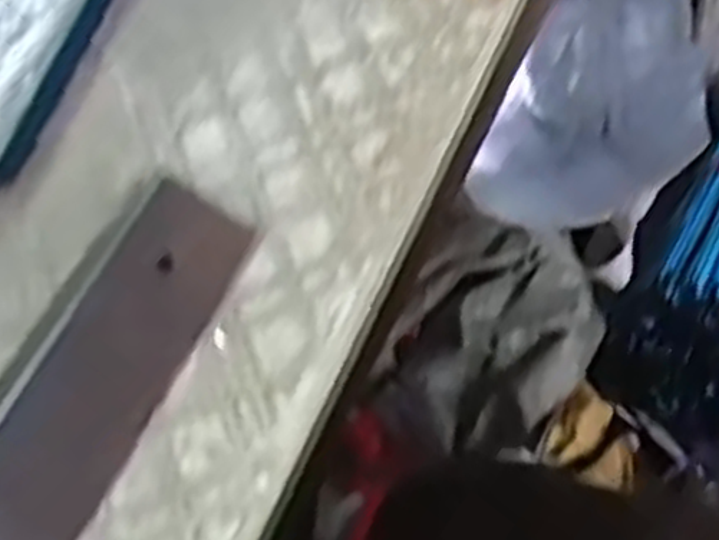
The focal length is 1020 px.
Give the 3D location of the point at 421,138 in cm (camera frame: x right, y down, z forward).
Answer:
(2.1, -4.3, 33.6)

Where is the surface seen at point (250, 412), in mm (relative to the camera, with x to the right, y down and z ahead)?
(-31, 41, 305)

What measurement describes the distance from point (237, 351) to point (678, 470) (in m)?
0.77

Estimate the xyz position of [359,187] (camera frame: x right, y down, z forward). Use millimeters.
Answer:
(0, -27, 332)

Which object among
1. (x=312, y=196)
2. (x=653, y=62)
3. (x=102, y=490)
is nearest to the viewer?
(x=102, y=490)

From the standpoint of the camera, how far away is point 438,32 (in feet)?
1.16

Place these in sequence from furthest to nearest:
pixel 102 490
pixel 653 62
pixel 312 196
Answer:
pixel 653 62 → pixel 312 196 → pixel 102 490

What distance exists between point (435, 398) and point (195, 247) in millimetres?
693

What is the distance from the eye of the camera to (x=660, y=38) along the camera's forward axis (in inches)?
33.98

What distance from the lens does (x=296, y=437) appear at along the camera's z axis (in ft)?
0.99

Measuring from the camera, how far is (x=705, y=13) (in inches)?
40.11

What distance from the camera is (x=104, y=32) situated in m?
0.38

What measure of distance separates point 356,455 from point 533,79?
1.500 feet

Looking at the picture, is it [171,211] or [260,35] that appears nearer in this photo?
[171,211]

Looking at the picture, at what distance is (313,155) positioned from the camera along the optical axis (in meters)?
0.34

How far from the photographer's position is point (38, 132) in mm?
363

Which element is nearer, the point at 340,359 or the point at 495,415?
the point at 340,359

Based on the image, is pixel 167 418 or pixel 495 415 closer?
pixel 167 418

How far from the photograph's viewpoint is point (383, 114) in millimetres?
343

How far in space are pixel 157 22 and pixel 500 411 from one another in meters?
0.62

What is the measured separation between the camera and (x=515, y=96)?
1.12 m

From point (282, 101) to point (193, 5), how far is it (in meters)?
0.06

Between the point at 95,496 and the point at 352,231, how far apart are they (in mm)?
107
